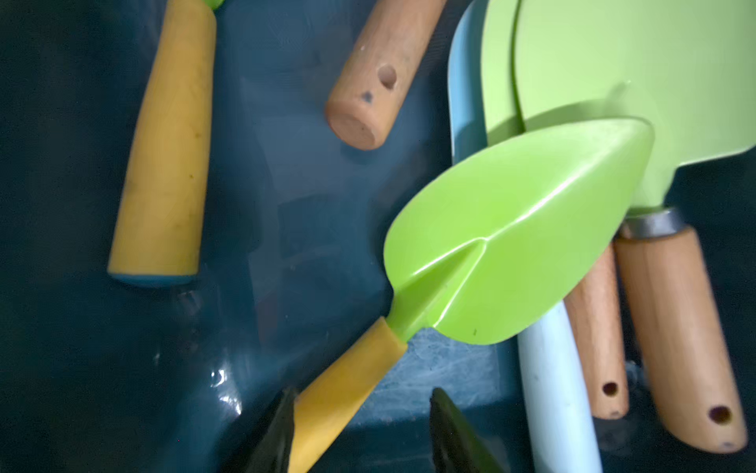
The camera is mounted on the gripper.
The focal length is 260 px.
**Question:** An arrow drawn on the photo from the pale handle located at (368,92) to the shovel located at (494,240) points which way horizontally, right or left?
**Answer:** right

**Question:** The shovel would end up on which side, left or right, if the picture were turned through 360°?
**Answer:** right

